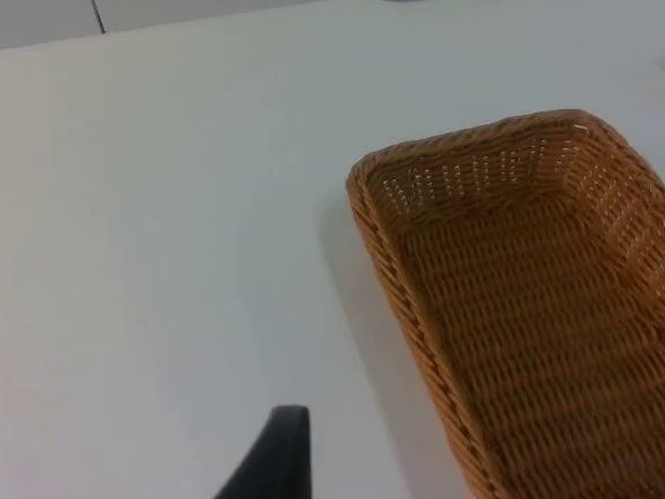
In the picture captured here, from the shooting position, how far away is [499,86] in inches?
25.22

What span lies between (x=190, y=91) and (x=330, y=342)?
312 mm

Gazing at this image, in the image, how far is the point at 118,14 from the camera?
717 millimetres

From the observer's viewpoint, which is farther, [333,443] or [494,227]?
[494,227]

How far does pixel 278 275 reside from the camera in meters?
0.505

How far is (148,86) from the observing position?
26.17 inches

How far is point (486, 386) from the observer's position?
17.03 inches

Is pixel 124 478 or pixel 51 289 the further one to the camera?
pixel 51 289

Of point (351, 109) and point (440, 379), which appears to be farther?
point (351, 109)

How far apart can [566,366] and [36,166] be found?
0.448 metres

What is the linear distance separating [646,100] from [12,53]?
0.603m

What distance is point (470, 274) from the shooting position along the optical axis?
1.609 feet

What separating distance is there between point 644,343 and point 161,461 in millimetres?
308

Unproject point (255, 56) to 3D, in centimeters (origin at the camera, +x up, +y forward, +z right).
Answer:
(18.8, 69.0, -7.5)

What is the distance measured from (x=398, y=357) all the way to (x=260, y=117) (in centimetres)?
27.5

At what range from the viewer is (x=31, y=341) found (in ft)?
1.569

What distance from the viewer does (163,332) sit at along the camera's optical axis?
0.477m

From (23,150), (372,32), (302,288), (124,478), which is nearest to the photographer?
(124,478)

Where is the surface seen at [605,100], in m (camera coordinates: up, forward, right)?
(0.130, 0.620, 0.238)

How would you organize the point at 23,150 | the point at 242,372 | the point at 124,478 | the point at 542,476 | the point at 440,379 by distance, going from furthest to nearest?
the point at 23,150, the point at 242,372, the point at 124,478, the point at 440,379, the point at 542,476

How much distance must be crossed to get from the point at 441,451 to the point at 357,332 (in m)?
0.098

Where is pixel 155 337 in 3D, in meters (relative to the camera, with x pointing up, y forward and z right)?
(-0.060, 0.475, -0.120)

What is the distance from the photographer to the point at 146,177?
0.581 metres
